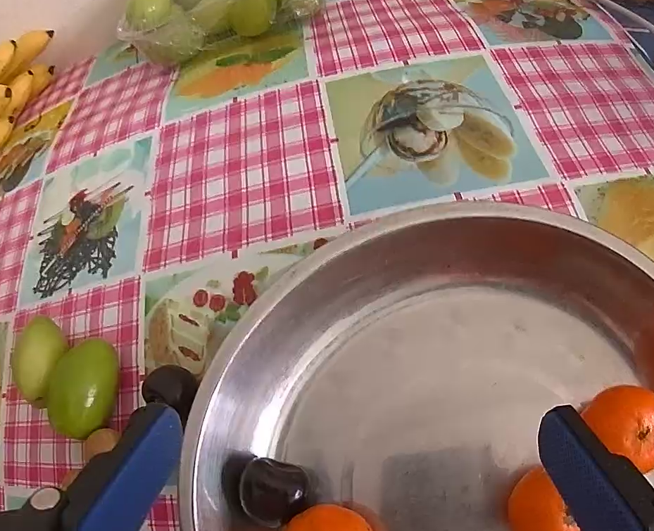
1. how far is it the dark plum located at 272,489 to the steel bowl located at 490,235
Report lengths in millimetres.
141
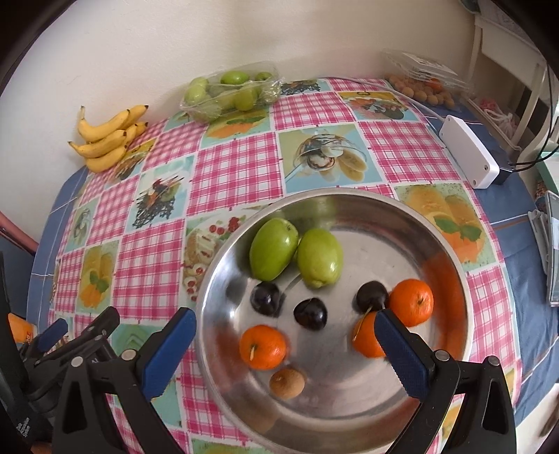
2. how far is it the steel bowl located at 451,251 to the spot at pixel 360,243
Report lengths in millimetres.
89
